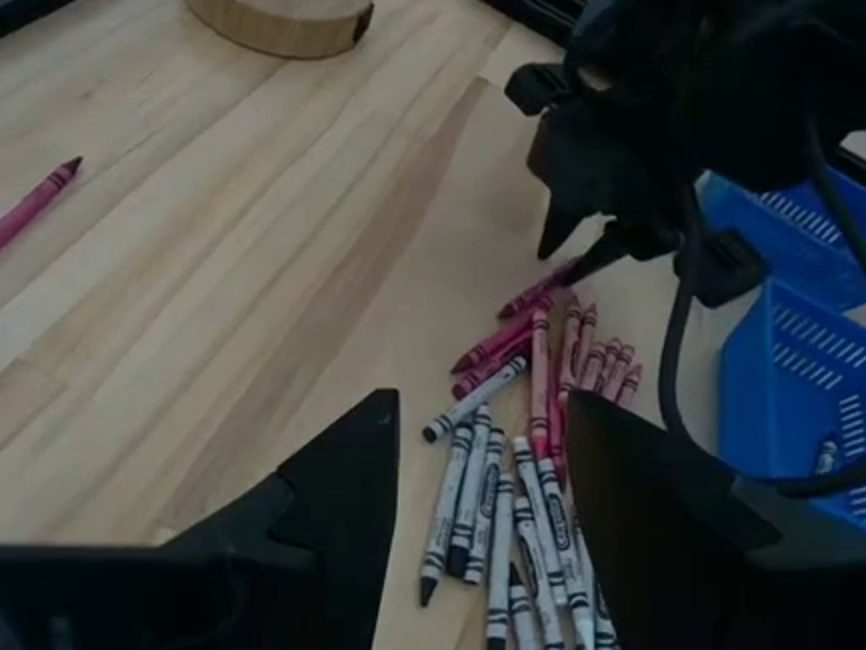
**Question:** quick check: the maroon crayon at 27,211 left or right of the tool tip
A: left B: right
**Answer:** A

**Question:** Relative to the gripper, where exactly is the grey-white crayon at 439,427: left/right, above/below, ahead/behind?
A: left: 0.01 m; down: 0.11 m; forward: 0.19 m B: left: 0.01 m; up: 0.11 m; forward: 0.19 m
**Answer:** A

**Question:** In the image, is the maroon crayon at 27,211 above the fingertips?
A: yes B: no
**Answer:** A

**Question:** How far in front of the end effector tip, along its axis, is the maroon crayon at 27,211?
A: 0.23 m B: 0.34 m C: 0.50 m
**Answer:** A

